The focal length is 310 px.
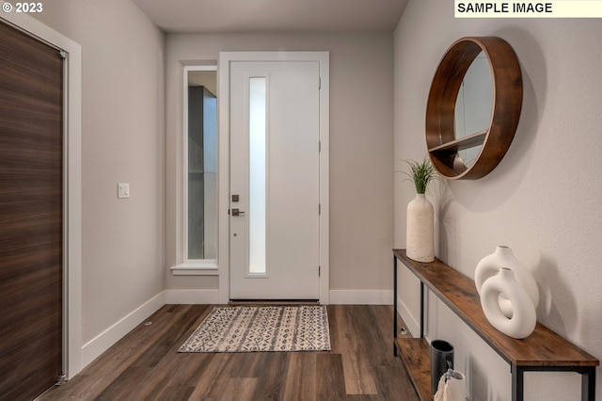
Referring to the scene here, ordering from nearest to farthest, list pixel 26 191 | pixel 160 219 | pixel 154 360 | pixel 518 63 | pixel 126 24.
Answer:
pixel 518 63
pixel 26 191
pixel 154 360
pixel 126 24
pixel 160 219

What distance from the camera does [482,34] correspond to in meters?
1.42

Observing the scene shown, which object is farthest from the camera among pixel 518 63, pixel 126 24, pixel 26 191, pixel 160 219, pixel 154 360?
pixel 160 219

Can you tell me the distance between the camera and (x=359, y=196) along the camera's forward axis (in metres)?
3.04

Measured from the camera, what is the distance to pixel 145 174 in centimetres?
273

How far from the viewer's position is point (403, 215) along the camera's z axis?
2.67 meters

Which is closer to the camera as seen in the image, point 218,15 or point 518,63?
point 518,63

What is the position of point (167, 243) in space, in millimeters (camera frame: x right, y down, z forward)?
(-1342, 431, 3107)

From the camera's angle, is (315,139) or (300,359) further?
(315,139)

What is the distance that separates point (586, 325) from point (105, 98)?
2.77 meters

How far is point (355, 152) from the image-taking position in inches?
120

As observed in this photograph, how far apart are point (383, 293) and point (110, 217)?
8.09ft

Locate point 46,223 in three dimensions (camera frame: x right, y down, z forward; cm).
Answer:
(-143, 13, 173)

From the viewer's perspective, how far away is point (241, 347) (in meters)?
2.21

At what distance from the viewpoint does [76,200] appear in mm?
1897

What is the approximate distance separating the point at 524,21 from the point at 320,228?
2218 millimetres

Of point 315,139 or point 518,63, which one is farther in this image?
point 315,139

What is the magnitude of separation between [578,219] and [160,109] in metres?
3.18

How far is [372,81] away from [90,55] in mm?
2315

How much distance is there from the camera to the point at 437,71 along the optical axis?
1711 millimetres

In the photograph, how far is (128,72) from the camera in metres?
2.46

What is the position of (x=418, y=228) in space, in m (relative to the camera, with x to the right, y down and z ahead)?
(0.68, 0.16, 1.79)

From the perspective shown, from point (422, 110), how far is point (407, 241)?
3.16 ft
